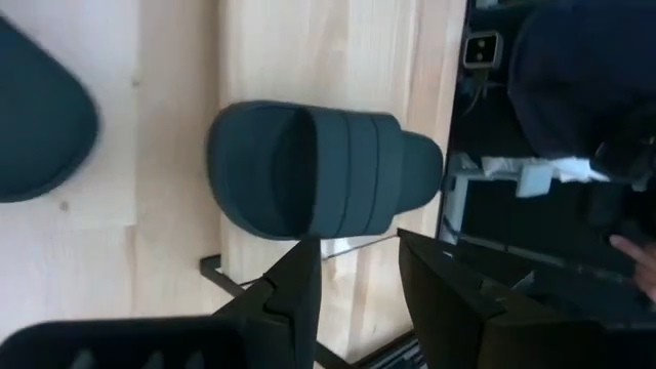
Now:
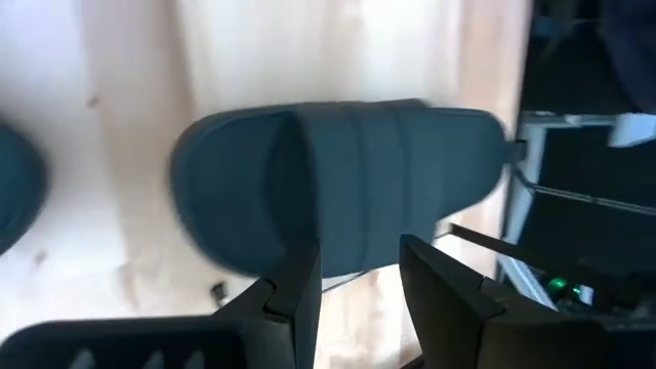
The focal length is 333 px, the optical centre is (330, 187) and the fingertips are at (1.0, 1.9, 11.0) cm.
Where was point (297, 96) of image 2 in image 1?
[299, 102]
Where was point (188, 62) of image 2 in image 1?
[224, 54]
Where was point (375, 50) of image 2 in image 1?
[352, 82]
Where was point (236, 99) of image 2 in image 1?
[256, 95]
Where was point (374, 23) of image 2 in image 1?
[353, 59]
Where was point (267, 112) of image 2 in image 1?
[284, 104]
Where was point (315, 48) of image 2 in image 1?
[311, 69]
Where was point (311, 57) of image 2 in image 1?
[308, 76]
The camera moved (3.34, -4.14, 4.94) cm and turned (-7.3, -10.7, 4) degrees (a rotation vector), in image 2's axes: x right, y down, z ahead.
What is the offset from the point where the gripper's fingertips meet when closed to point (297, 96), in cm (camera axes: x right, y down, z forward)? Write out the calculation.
Same point in image 1: (299, 102)
Lens distortion: small
Without the rotation = (299, 102) rotated by (7.3, 10.7, -4) degrees = (354, 55)
Disparity in x = 354 − 297 = 57 px
Pixels from centre = 354 − 330 = 24 px
Depth = (focal length × move right − pixels from centre × move ahead) ÷ disparity = (333 × 3.34 − 24 × 4.94) ÷ 57 = (1112.22 − 118.56) ÷ 57 = 993.66 ÷ 57 = 17.4 cm
Right of the camera = (x − centre x) × depth ÷ focal length = (297 − 330) × 17.4 ÷ 333 = -1.7 cm
Down from the camera = (y − centre y) × depth ÷ focal length = (96 − 187) × 17.4 ÷ 333 = -4.8 cm
From the fingertips = (right, down, depth) − fingertips = (-1.7, -4.8, 17.4) − (1.0, 1.9, 11.0) = (-2.7, -6.7, 6.4) cm
If I closed now, would that point be between the fingertips? no
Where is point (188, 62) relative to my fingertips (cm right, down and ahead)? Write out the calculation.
Same point in image 1: (224, 54)
Lens distortion: small
Without the rotation = (224, 54) rotated by (7.3, 10.7, -4) degrees = (275, 15)
Disparity in x = 275 − 188 = 87 px
Pixels from centre = 275 − 330 = -55 px
Depth = (focal length × move right − pixels from centre × move ahead) ÷ disparity = (333 × 3.34 − (-55) × 4.94) ÷ 87 = (1112.22 − (-271.7)) ÷ 87 = 1383.92 ÷ 87 = 15.9 cm
Right of the camera ≈ -6.9 cm
Down from the camera ≈ -6.1 cm
From the fingertips = (right, down, depth) − fingertips = (-6.9, -6.1, 15.9) − (1.0, 1.9, 11.0) = (-7.9, -8.0, 4.9) cm
If I closed now, would that point be between the fingertips? no
